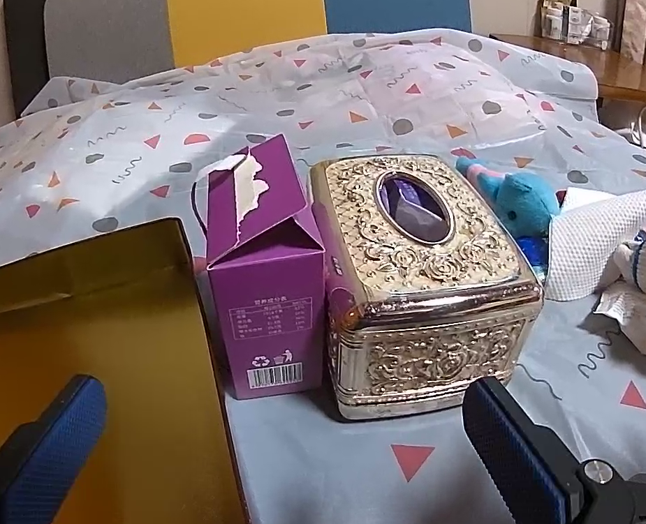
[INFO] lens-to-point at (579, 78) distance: 29.8 inches.
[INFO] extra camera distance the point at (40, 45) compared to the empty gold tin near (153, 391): 25.2 inches.
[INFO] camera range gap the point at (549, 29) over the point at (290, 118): 18.3 inches.
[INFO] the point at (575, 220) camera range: 13.2 inches.
